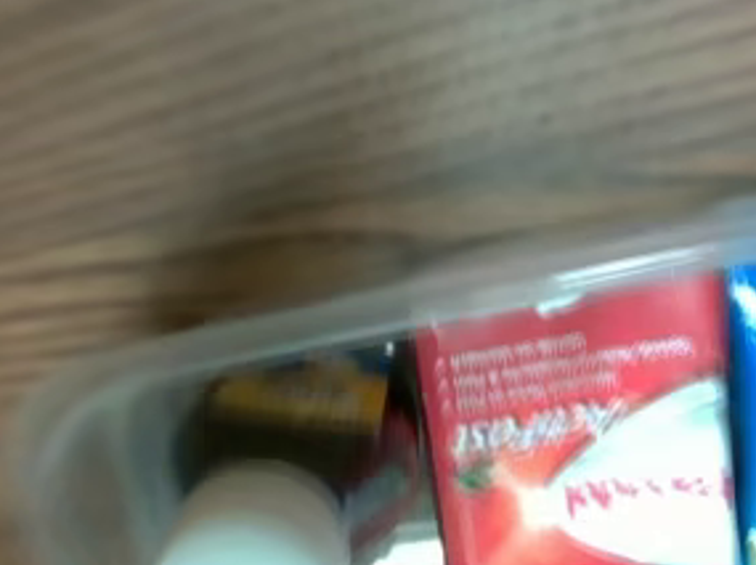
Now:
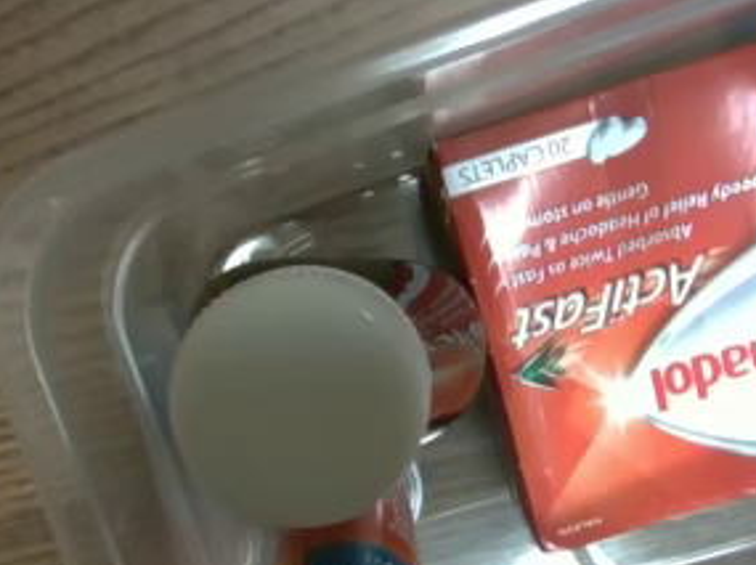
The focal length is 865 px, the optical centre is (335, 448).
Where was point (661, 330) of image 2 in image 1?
[578, 454]
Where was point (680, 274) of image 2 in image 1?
[600, 412]
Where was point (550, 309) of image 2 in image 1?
[486, 428]
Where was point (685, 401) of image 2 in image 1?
[590, 512]
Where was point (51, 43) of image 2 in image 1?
[81, 115]
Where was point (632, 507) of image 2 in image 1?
out of view
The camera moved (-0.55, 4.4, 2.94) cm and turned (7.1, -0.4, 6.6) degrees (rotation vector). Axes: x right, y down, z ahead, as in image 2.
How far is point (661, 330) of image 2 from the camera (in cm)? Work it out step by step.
Same point in image 1: (578, 454)
Lens distortion: small
Corrected for the turn = (578, 454) rotated by (-7.1, 0.4, -6.6) degrees = (591, 533)
Parallax in y = 533 - 330 = 203 px
Pixels from centre = 533 - 448 = 85 px
Depth = (focal length * move down - pixels from centre * move ahead) / parallax = (865 * 4.4 - 85 * 2.94) / 203 = (3806 - 249.9) / 203 = 3556.1 / 203 = 17.5 cm
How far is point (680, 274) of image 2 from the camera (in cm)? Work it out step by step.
Same point in image 1: (600, 412)
Lens distortion: small
Corrected for the turn = (600, 412) rotated by (-7.1, 0.4, -6.6) degrees = (607, 488)
Parallax in y = 488 - 274 = 214 px
Pixels from centre = 488 - 448 = 40 px
Depth = (focal length * move down - pixels from centre * move ahead) / parallax = (865 * 4.4 - 40 * 2.94) / 214 = (3806 - 117.6) / 214 = 3688.4 / 214 = 17.2 cm
